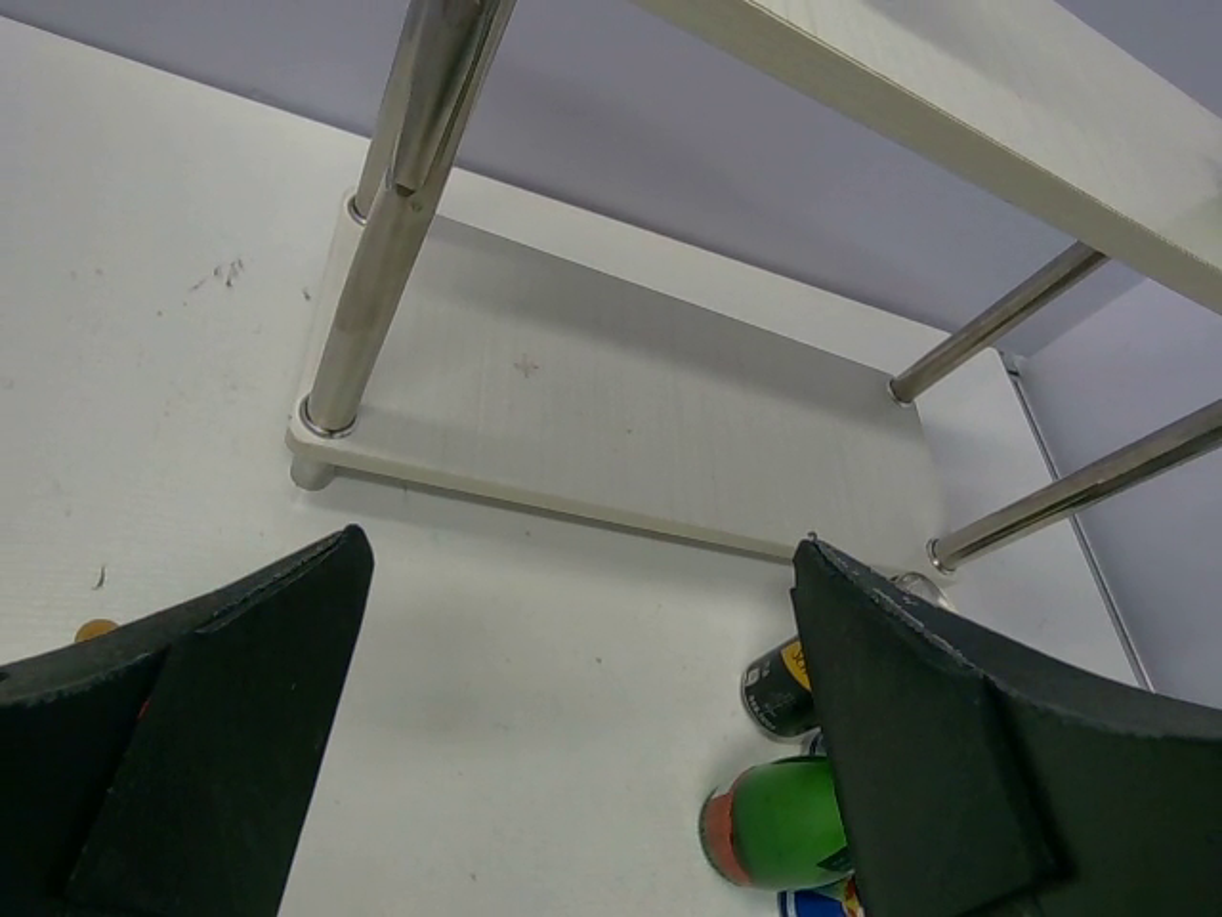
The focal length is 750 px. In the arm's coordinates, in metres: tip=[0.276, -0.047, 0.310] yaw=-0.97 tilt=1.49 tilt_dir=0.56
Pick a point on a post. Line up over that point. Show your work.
Post: at (392, 209)
Spot straight below the gripper: (326, 794)
Offset right in the picture ≈ -0.049 m, after correcting for the viewing angle (in raw pixels, the point is right of the landing spot)
Offset up in the picture ≈ 0.158 m
Picture right, in the arm's axes = (cos(yaw), sin(yaw)) = (cos(-0.97), sin(-0.97)) = (0.565, -0.825)
Picture up, in the arm's axes = (-sin(yaw), cos(yaw)) = (0.825, 0.565)
Move = offset right * picture right + offset up * picture up = -0.049 * (0.565, -0.825) + 0.158 * (0.825, 0.565) = (0.103, 0.130) m
Target = tip + move = (0.276, -0.047) + (0.103, 0.130) = (0.379, 0.083) m
Distance to move = sqrt(0.103^2 + 0.130^2) = 0.166 m
Lined up to begin with (within 0.02 m)? 0.166 >= 0.02, so no
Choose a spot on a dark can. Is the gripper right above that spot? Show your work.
Dark can: at (781, 684)
Spot straight below the gripper: (326, 794)
Offset right in the picture ≈ 0.258 m
Offset up in the picture ≈ 0.084 m
Picture right, in the arm's axes = (cos(yaw), sin(yaw)) = (cos(-0.97), sin(-0.97)) = (0.565, -0.825)
Picture up, in the arm's axes = (-sin(yaw), cos(yaw)) = (0.825, 0.565)
Move = offset right * picture right + offset up * picture up = 0.258 * (0.565, -0.825) + 0.084 * (0.825, 0.565) = (0.215, -0.165) m
Target = tip + move = (0.276, -0.047) + (0.215, -0.165) = (0.491, -0.212) m
Distance to move = sqrt(0.215^2 + (-0.165)^2) = 0.271 m
Lined up (within 0.02 m)? 0.271 >= 0.02, so no
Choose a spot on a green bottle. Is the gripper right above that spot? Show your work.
Green bottle: at (795, 822)
Spot straight below the gripper: (326, 794)
Offset right in the picture ≈ 0.225 m
Offset up in the picture ≈ -0.005 m
Picture right, in the arm's axes = (cos(yaw), sin(yaw)) = (cos(-0.97), sin(-0.97)) = (0.565, -0.825)
Picture up, in the arm's axes = (-sin(yaw), cos(yaw)) = (0.825, 0.565)
Move = offset right * picture right + offset up * picture up = 0.225 * (0.565, -0.825) + (-0.005) * (0.825, 0.565) = (0.123, -0.188) m
Target = tip + move = (0.276, -0.047) + (0.123, -0.188) = (0.399, -0.235) m
Distance to move = sqrt(0.123^2 + (-0.188)^2) = 0.225 m
Lined up (within 0.02 m)? 0.225 >= 0.02, so no
